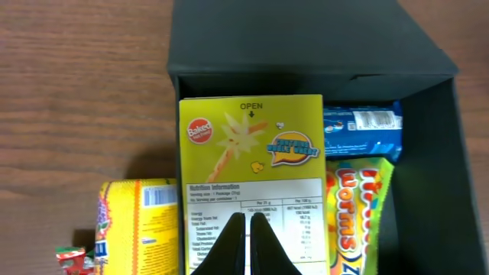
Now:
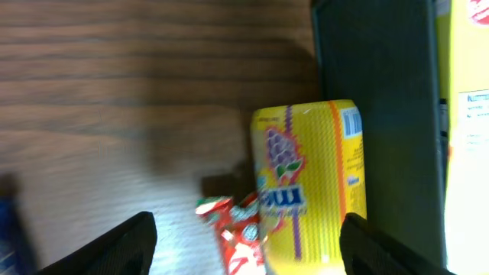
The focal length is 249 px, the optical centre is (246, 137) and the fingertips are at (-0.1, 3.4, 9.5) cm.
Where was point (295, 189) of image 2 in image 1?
[103, 243]
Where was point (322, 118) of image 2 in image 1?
[126, 192]
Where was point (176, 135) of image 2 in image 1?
[61, 194]
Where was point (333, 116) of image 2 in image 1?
[134, 191]
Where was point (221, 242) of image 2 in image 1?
out of view
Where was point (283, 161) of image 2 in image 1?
[101, 221]
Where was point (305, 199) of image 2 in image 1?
[108, 252]
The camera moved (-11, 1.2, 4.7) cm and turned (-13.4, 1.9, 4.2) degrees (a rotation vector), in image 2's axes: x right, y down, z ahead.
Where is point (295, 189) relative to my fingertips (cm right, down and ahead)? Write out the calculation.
Same point in image 1: (103, 243)
Lens distortion: small
Without the rotation = (103, 243) rotated by (13.4, -1.9, -4.2) degrees = (108, 190)
Shift in x = 108 − 295 = -187 px
Pixels from centre = 108 − 246 = -138 px
Depth = (focal length × move right − pixels from centre × move ahead) ÷ shift = (249 × (-11) − (-138) × 4.7) ÷ (-187) = (-2739 − (-648.6)) ÷ (-187) = -2090.4 ÷ (-187) = 11.2 cm
Right of the camera = (x − centre x) × depth ÷ focal length = (295 − 246) × 11.2 ÷ 249 = 2.2 cm
Down from the camera = (y − centre y) × depth ÷ focal length = (189 − 137) × 11.2 ÷ 249 = 2.3 cm
From the fingertips = (right, down, depth) − fingertips = (2.2, 2.3, 11.2) − (-0.1, 3.4, 9.5) = (2.3, -1.1, 1.7) cm
Between the fingers? no
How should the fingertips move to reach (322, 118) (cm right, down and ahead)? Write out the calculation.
Same point in image 1: (126, 192)
Lens distortion: small
Without the rotation = (126, 192) rotated by (13.4, -1.9, -4.2) degrees = (121, 142)
Shift in x = 121 − 322 = -201 px
Pixels from centre = 121 − 246 = -125 px
Depth = (focal length × move right − pixels from centre × move ahead) ÷ shift = (249 × (-11) − (-125) × 4.7) ÷ (-201) = (-2739 − (-587.5)) ÷ (-201) = -2151.5 ÷ (-201) = 10.7 cm
Right of the camera = (x − centre x) × depth ÷ focal length = (322 − 246) × 10.7 ÷ 249 = 3.3 cm
Down from the camera = (y − centre y) × depth ÷ focal length = (118 − 137) × 10.7 ÷ 249 = -0.8 cm
From the fingertips = (right, down, depth) − fingertips = (3.3, -0.8, 10.7) − (-0.1, 3.4, 9.5) = (3.4, -4.2, 1.2) cm
Between the fingers? no
